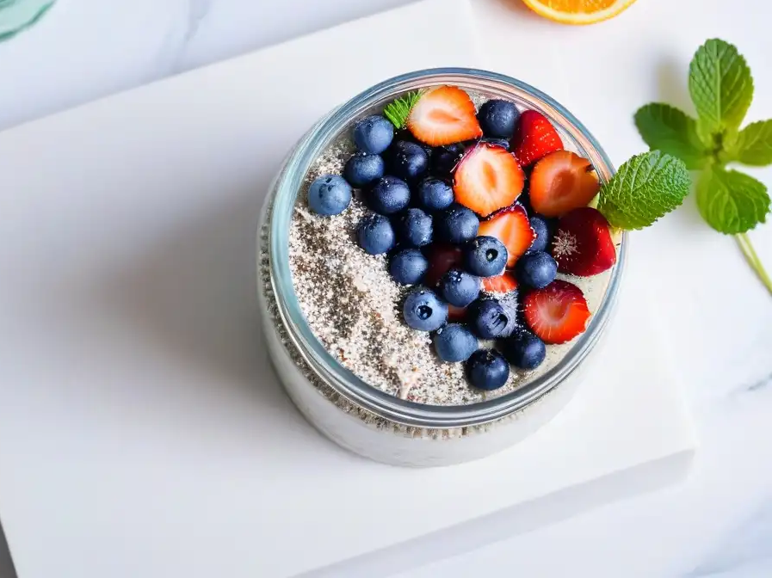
For this image, determine the depth of the green mint garnish located at 645,190. I need it in centimeters. Number only. -> 52.0
What's the grasp width for the strawberry slice with white center located at 443,117 in centimeters? Number only. -> 2.0
The green mint garnish located at 645,190: how wide in centimeters? Number only. -> 2.2
Jaw opening for the glass jar located at 367,402 in centimeters? Number only. -> 12.0
What's the distance to the glass jar located at 367,402 from the camera position in centimeters? Number only. -> 50.6
To grasp the jar rim, what opening width is needed in centimeters? Number only. -> 11.9
